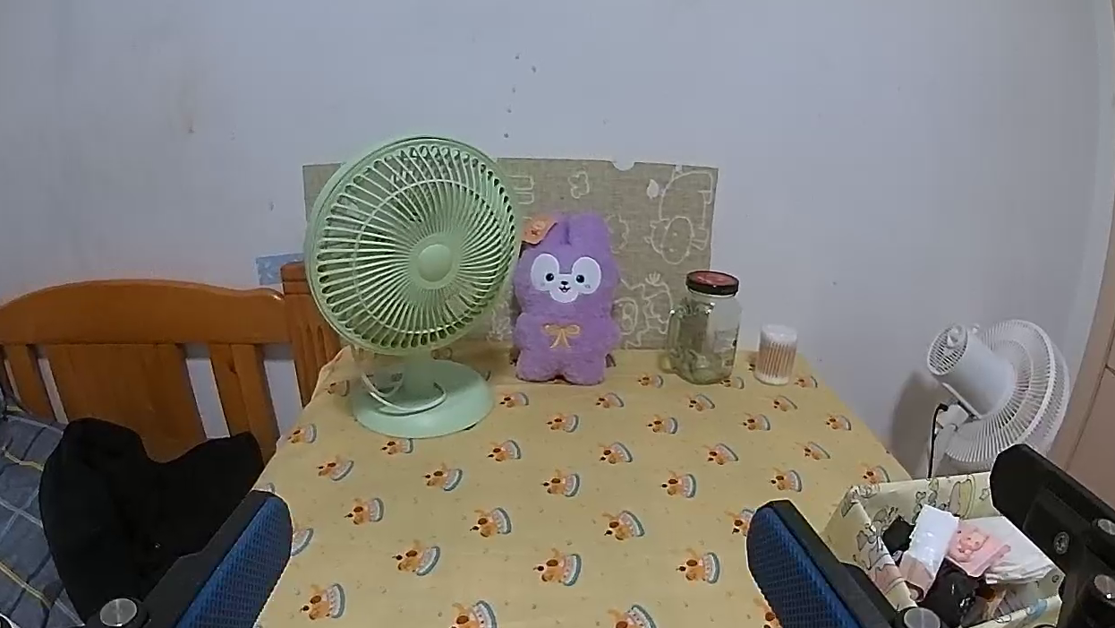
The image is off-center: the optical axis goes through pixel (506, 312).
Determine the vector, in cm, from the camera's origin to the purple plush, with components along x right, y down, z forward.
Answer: (6.5, -0.7, 69.8)
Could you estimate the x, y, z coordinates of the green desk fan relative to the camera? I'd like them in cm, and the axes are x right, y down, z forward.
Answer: (-9.2, -9.2, 48.3)
